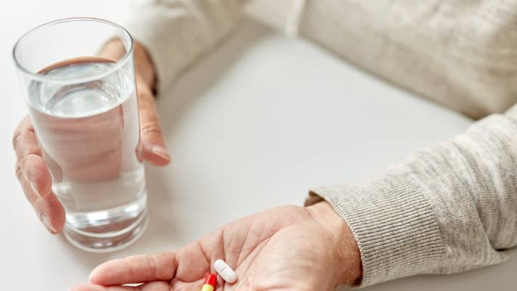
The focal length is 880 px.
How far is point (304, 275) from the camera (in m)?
0.518
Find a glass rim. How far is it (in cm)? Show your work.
Position in the image: (78, 80)
Opposite edges: (12, 58), (131, 46)
Size in the image = √((131 - 12)² + (58 - 46)²) = 120 px
Actual size ≈ 7.0 cm
Depth = focal length × actual size / size in the image = 880 × 7.0 / 120 = 51.3 cm
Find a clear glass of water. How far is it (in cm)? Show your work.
Position in the image: (87, 129)
Opposite edges: (61, 20), (115, 249)
Size in the image = √((115 - 61)² + (249 - 20)²) = 235 px
Actual size ≈ 14.6 cm
Depth = focal length × actual size / size in the image = 880 × 14.6 / 235 = 54.7 cm
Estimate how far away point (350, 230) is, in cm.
56.8
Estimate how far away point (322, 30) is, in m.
0.761
